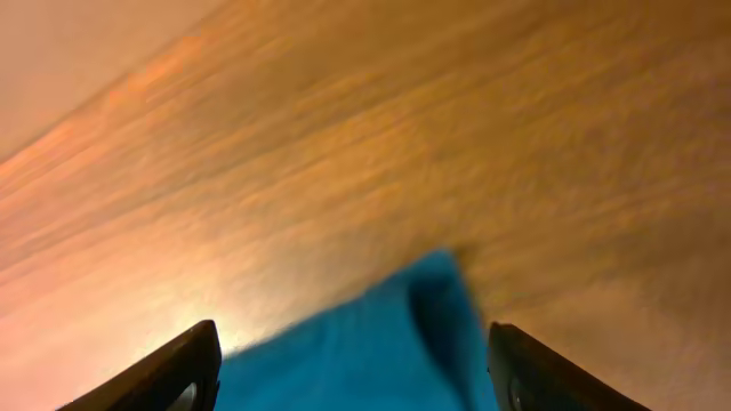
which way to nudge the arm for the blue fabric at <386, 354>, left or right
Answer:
right
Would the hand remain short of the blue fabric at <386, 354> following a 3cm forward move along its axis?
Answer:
Yes
